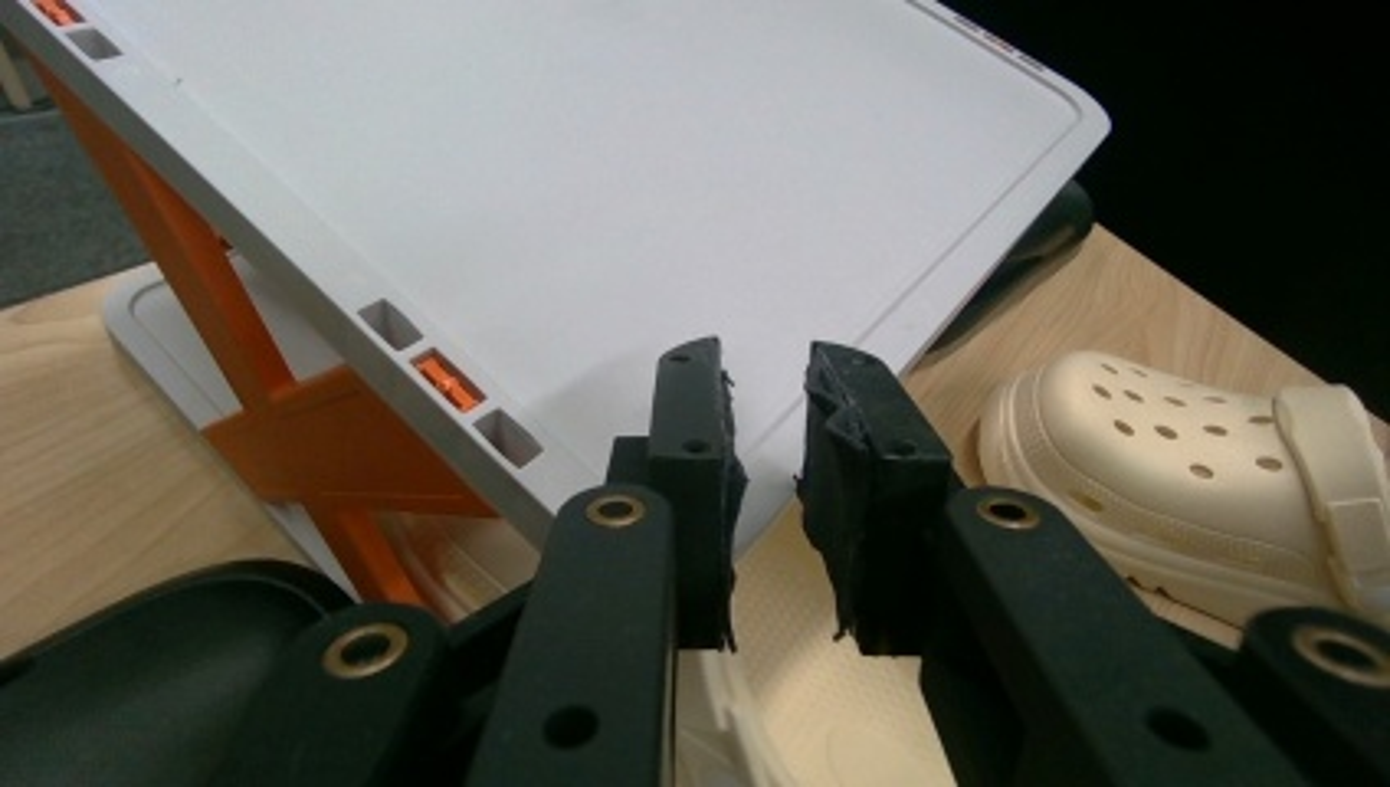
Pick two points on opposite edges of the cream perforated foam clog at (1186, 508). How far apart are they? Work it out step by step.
True size ≈ 10.0 cm
Opposite edges: (1173, 598), (1204, 387)
Size in the image = √((1204 − 1173)² + (598 − 387)²) = 213 px
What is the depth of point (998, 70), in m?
0.232
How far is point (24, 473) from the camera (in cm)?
24.2
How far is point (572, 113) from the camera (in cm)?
15.8
